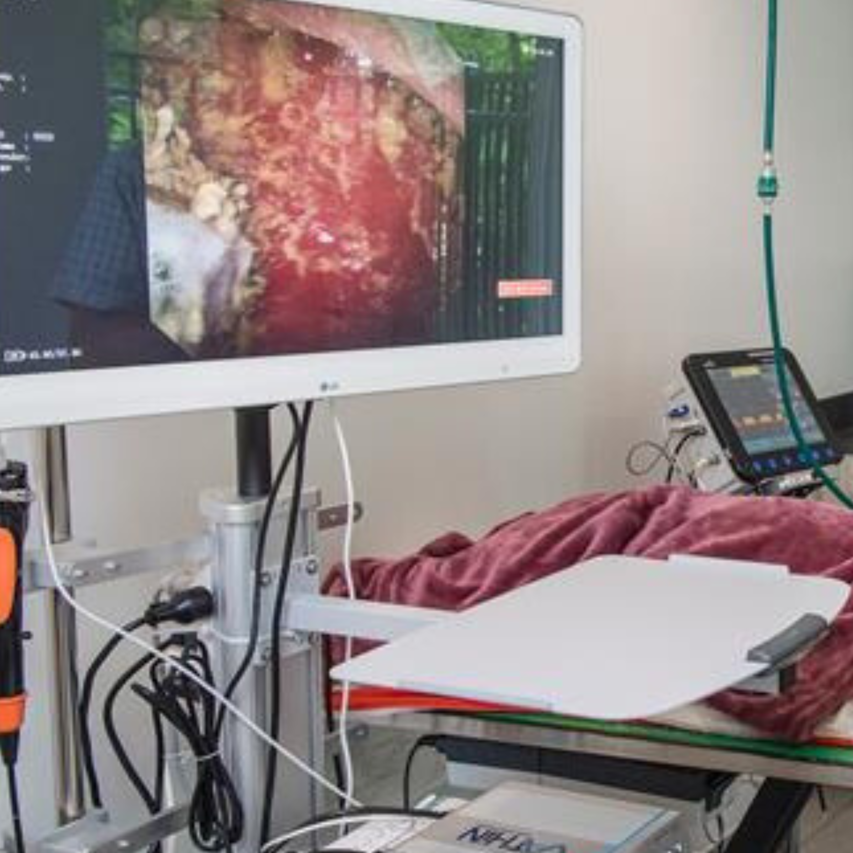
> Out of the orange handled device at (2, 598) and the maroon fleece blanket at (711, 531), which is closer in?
Looks like the orange handled device.
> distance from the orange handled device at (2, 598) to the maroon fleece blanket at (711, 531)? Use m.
0.997 m or so.
